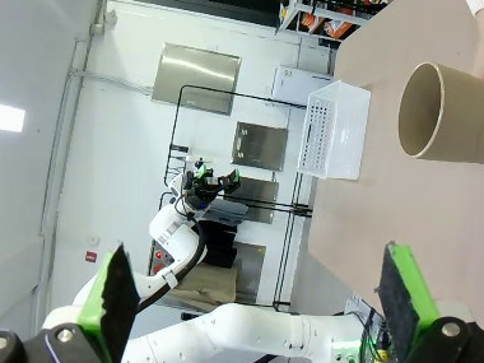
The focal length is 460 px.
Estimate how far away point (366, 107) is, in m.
0.95
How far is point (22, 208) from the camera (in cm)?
322.5
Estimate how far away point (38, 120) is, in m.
3.36
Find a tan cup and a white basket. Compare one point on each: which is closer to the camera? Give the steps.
Tan cup: at (457, 117), depth ≈ 35.4 cm
White basket: at (335, 120), depth ≈ 94.4 cm
Depths: 35.4 < 94.4
Closer: tan cup
